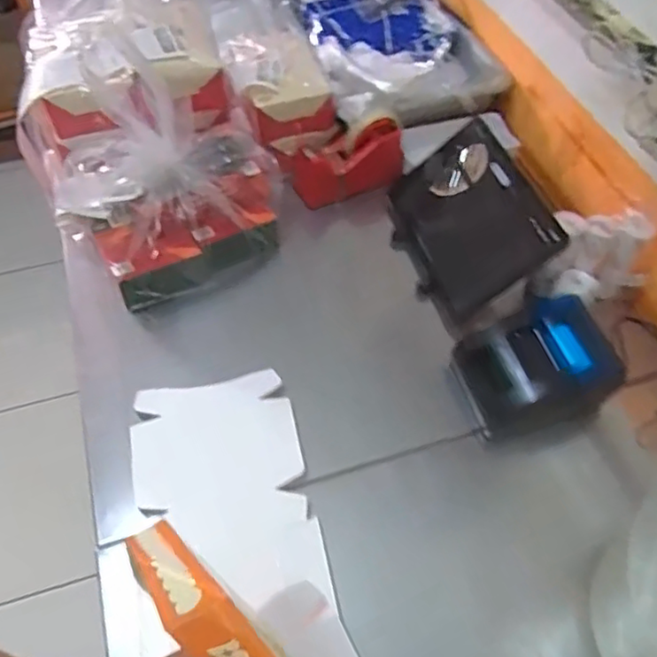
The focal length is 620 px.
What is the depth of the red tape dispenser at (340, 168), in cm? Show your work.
Edge pixels: (286, 177), (401, 136)
True size ≈ 18.1 cm
Size in pixels = √((401 − 286)² + (177 − 136)²) = 122 px
Distance from the camera = focal length × true size ÷ size in pixels = 620 × 18.1 ÷ 122 = 92.0 cm
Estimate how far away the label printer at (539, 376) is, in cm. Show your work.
Edge pixels: (467, 398), (605, 336)
True size ≈ 17.2 cm
Size in pixels = √((605 − 467)² + (398 − 336)²) = 151 px
Distance from the camera = focal length × true size ÷ size in pixels = 620 × 17.2 ÷ 151 = 70.6 cm
